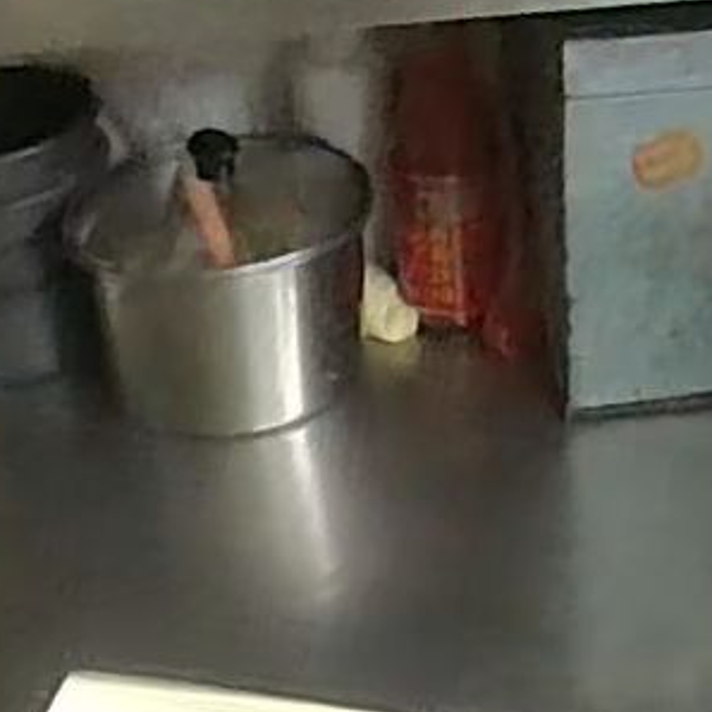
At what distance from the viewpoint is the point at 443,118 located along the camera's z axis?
885 millimetres

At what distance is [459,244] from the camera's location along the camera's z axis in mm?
915

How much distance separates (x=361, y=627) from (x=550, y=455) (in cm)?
17.9

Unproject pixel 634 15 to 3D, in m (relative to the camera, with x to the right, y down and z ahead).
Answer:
(0.149, -0.182, 0.727)

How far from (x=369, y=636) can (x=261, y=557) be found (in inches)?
3.63

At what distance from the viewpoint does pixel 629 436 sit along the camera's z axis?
87.9 centimetres

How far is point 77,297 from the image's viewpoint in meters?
0.942

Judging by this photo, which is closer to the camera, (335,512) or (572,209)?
(572,209)

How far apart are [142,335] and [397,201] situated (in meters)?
0.191

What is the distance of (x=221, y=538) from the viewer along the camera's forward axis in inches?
38.50

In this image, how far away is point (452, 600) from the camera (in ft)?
3.177

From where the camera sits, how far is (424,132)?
35.40 inches

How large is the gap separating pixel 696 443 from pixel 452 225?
21.0cm

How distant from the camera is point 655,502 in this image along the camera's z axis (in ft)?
2.944

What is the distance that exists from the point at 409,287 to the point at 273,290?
0.116 meters

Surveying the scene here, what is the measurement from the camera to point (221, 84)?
1019mm

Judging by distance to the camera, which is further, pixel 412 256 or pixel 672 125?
pixel 412 256

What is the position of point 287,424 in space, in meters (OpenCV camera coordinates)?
(-0.043, 0.043, 0.907)

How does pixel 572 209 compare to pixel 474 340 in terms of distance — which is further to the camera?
pixel 474 340

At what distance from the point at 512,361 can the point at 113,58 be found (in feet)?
1.201

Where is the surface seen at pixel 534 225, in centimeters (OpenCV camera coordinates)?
(11.9, -8.7, 92.1)
